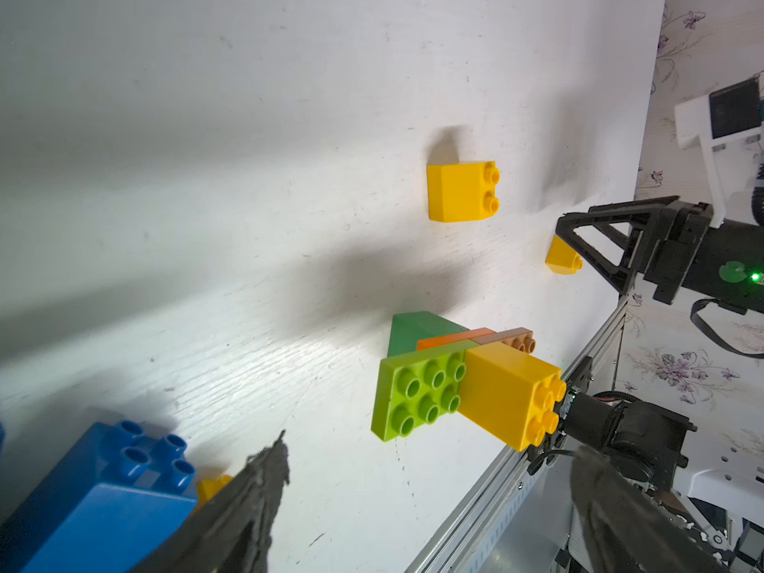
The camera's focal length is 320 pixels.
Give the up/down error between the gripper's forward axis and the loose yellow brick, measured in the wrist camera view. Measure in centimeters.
Up: 4.7 centimeters.
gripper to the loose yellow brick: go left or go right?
Right.
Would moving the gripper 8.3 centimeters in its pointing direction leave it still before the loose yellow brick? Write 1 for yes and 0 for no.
1
